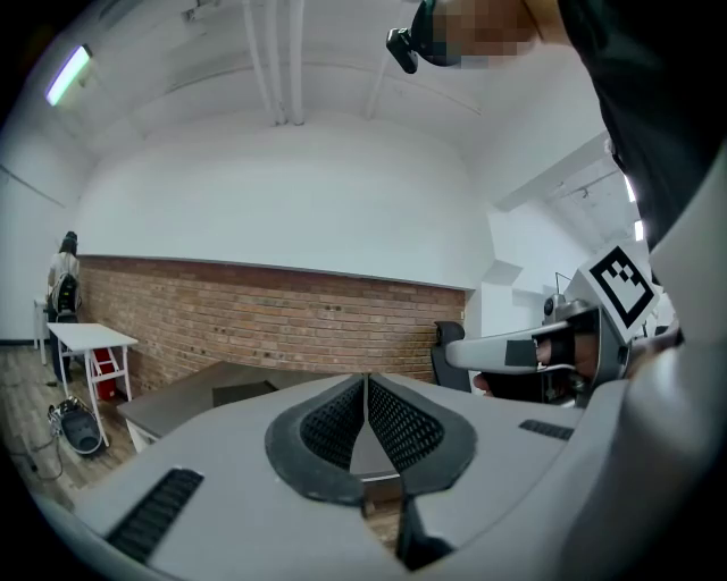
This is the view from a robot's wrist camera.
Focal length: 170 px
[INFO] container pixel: <243, 390>
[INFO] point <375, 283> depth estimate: 123.6 cm.
